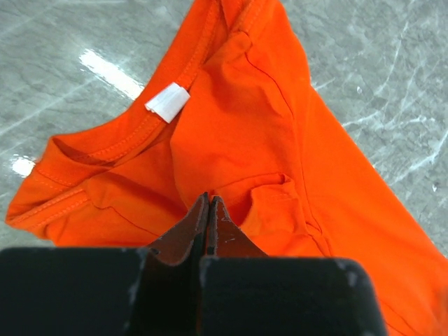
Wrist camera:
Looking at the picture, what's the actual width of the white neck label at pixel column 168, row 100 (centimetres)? 1.9 cm
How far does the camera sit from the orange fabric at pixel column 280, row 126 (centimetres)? I'd estimate 24.1 cm.
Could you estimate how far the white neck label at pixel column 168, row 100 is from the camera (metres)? Close to 0.192 m.
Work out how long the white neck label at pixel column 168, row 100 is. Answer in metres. It comes to about 0.028 m.
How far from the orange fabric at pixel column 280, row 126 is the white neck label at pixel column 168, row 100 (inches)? I'd say 4.0 in.
